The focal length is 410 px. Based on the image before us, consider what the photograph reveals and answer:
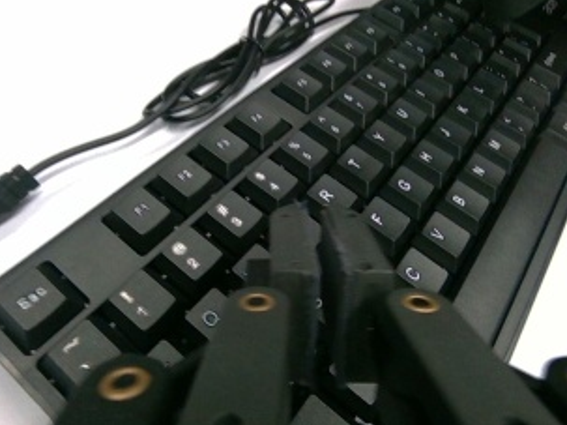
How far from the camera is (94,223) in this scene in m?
0.12

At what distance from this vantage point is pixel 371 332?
0.237ft

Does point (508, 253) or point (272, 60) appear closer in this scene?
point (508, 253)

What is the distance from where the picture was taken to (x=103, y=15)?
21.7cm

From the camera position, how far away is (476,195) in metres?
0.15

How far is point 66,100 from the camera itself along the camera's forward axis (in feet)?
0.58

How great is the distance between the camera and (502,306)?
129mm

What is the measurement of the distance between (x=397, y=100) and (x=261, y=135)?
0.210 feet

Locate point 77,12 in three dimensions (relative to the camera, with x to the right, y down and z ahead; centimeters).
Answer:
(-11.1, -10.8, 21.6)

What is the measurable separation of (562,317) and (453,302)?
5.3 centimetres

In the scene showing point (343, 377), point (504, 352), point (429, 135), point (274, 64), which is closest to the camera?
point (343, 377)

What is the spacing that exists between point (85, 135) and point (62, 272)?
7.5cm

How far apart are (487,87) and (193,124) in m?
0.14

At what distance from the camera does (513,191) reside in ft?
0.51

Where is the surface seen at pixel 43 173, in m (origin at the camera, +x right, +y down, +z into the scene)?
(-0.092, -0.015, 0.154)

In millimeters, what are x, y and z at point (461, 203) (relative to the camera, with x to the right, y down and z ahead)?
(64, -3, 148)

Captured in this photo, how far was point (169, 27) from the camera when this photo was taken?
0.22 m

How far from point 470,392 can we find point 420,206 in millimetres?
102

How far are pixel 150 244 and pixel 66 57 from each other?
0.13m

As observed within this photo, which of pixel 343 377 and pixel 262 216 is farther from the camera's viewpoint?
pixel 262 216

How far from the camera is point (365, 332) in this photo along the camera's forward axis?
73 mm

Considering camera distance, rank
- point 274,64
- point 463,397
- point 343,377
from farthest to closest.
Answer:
point 274,64 → point 343,377 → point 463,397

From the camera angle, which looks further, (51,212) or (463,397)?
(51,212)
